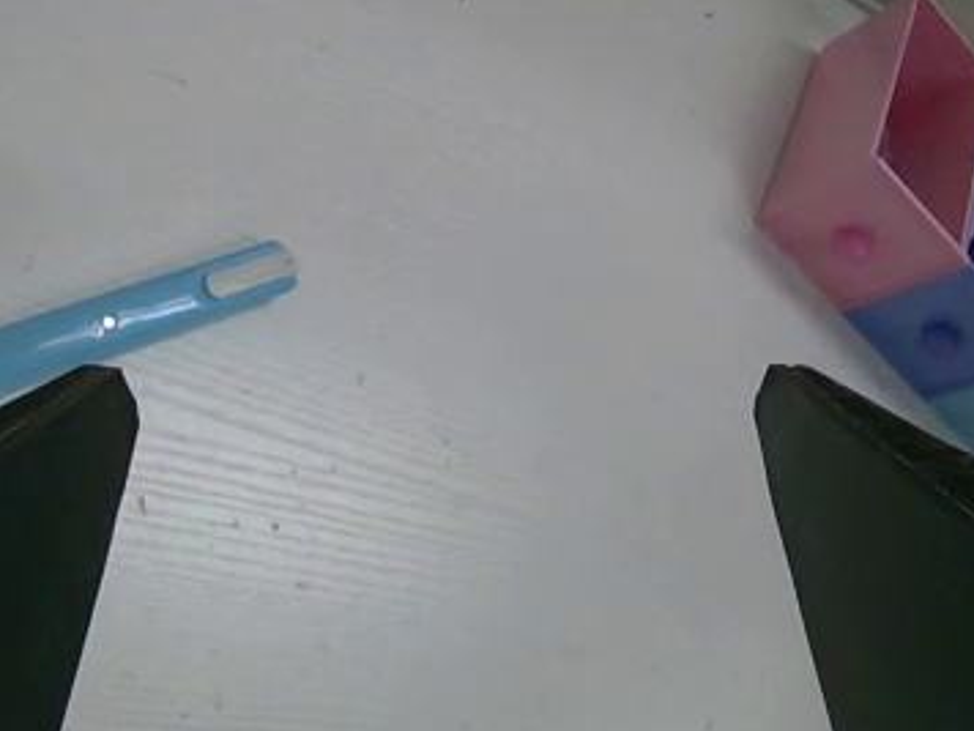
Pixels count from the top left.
- Robot self-check: advance 7 cm in gripper direction; still short of the point located at (64, 335)? Yes or no?
- yes
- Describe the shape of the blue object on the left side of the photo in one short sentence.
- It is long and narrow, with a rounded slot cut into its end.
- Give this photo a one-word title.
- Tabletop
- Work out how far left or right the point located at (64, 335) is from the claw. In cm, please. No need to be exact.
- 12 cm left, roughly.
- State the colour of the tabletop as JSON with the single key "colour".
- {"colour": "white"}
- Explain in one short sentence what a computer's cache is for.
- A cache keeps frequently used data close at hand so it can be accessed faster.
